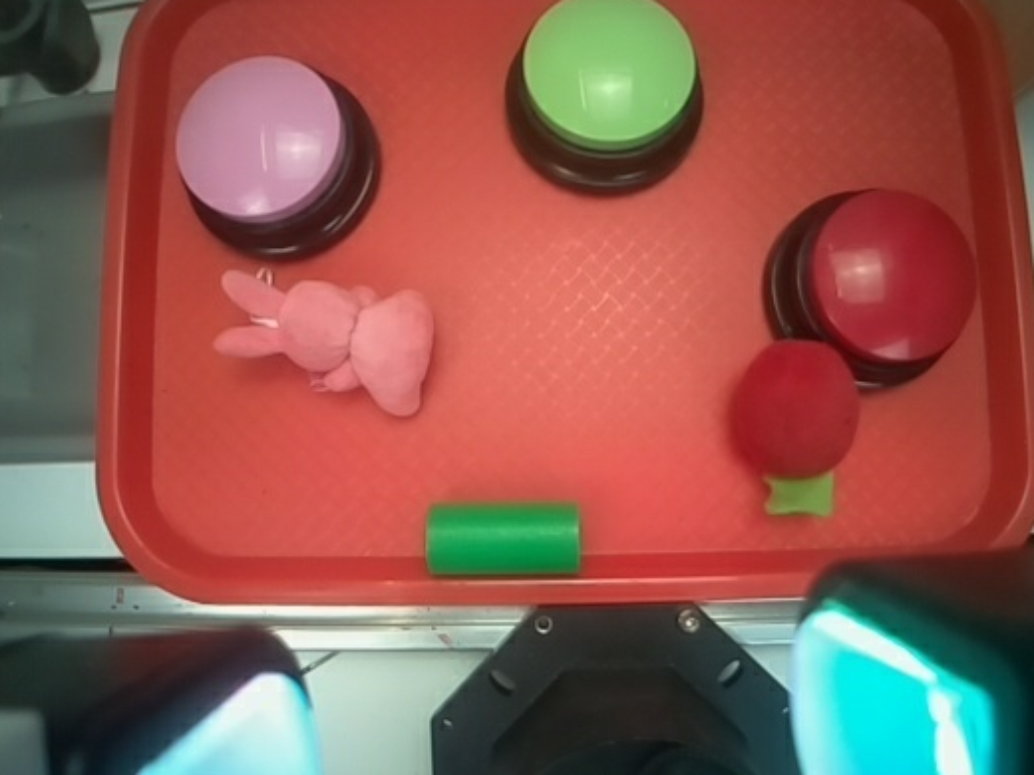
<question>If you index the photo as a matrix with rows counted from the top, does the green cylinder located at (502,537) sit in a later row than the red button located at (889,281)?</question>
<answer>yes</answer>
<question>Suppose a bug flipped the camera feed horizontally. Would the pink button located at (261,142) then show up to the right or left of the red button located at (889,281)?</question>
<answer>right</answer>
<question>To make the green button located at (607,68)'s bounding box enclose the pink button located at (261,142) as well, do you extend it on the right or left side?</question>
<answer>left</answer>
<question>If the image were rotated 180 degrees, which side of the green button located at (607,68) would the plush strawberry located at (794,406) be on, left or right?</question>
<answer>left</answer>
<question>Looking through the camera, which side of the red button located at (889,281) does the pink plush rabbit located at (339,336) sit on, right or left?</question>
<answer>left</answer>
